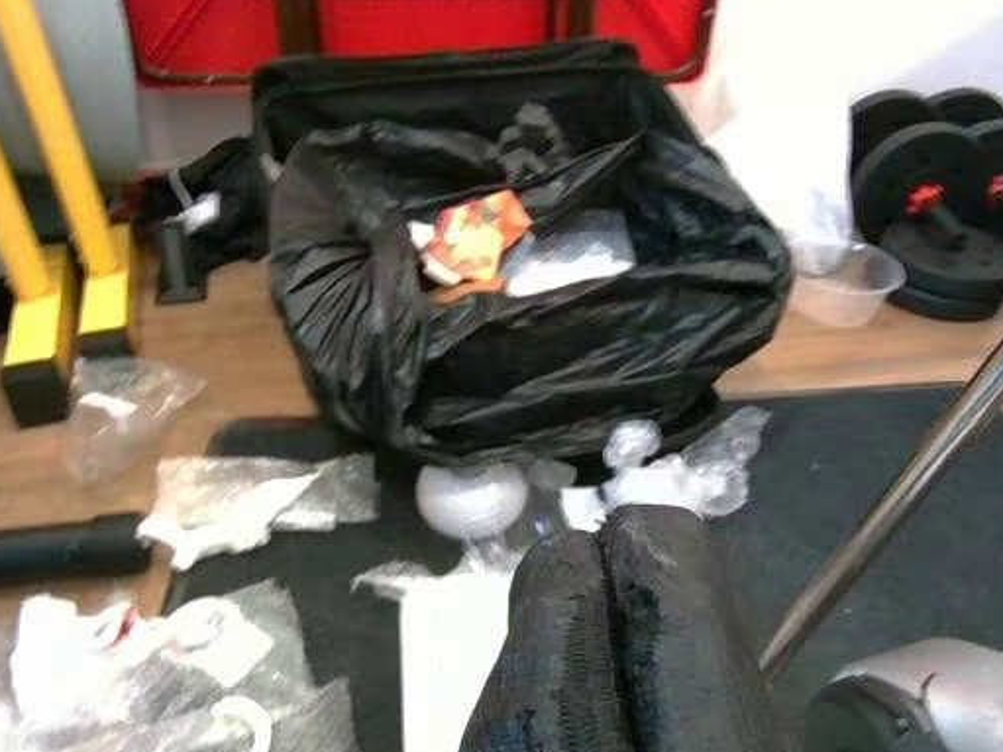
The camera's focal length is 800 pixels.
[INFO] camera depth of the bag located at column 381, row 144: 35.0 in
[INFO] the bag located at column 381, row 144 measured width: 19.3 in
